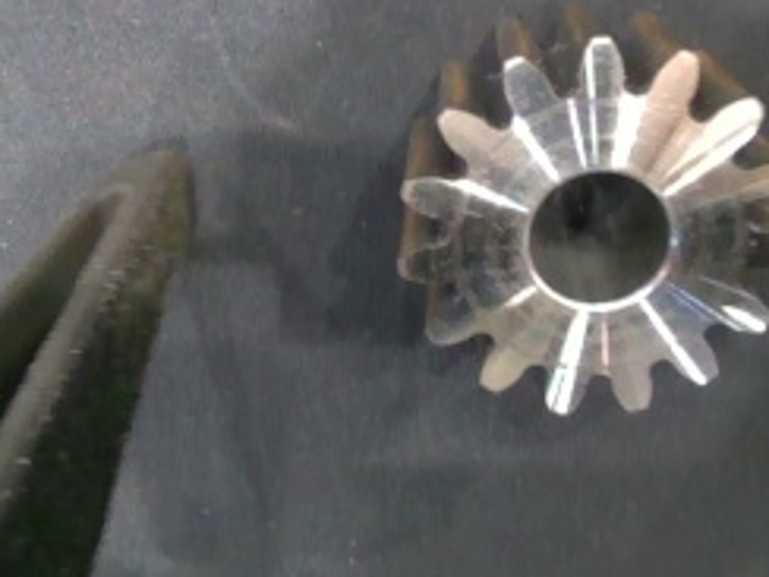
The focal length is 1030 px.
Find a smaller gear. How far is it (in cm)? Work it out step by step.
Pixel: (597, 225)
Edge pixels: (591, 378), (609, 38)
Span in the image = sqrt((609 - 591)^2 + (378 - 38)^2) = 340 px
Actual span ≈ 3.6 cm
Depth = focal length * actual span / span in the image = 1030 * 3.6 / 340 = 10.9 cm
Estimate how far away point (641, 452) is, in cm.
14.4
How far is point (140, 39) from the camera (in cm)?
12.3
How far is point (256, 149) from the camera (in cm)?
12.8
